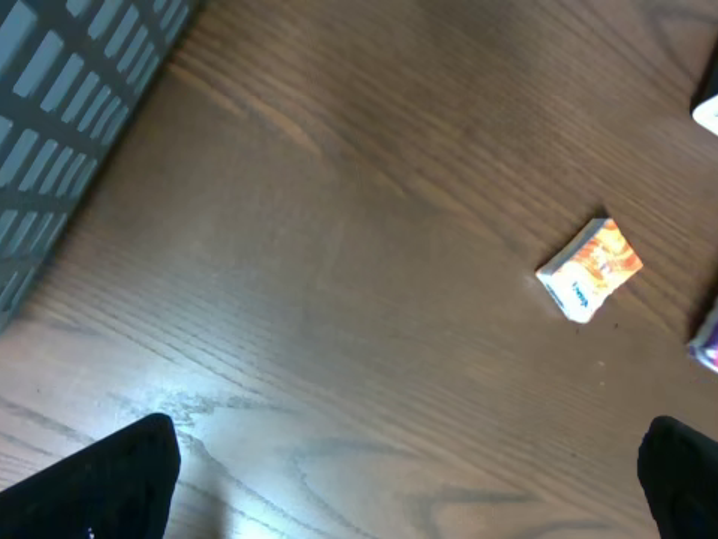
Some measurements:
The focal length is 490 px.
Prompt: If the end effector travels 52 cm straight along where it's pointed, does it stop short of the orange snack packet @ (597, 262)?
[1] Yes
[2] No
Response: 2

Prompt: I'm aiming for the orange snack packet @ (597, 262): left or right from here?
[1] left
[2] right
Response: 2

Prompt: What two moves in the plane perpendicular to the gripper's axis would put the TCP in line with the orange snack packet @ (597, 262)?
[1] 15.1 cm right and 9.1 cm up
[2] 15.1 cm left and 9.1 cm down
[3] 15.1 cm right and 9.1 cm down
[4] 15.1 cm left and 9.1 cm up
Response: 3

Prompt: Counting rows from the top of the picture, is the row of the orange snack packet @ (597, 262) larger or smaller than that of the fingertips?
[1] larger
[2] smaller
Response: 2

